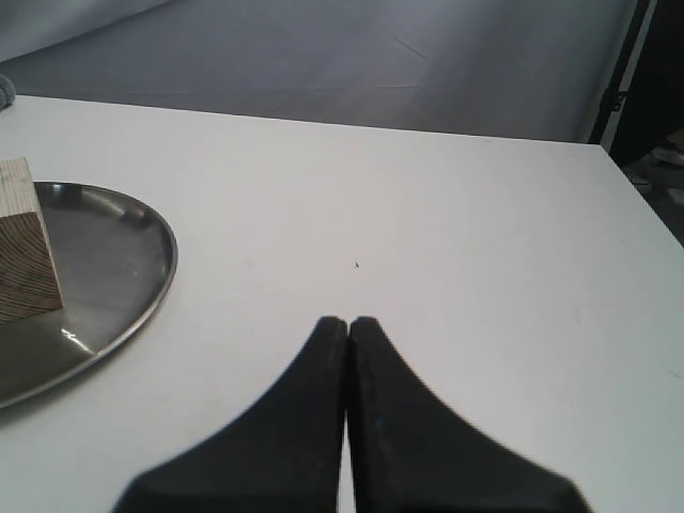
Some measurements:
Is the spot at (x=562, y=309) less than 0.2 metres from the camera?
nope
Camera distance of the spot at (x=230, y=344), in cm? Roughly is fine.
34
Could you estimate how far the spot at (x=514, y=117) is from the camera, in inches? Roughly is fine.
38
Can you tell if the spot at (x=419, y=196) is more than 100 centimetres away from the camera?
nope
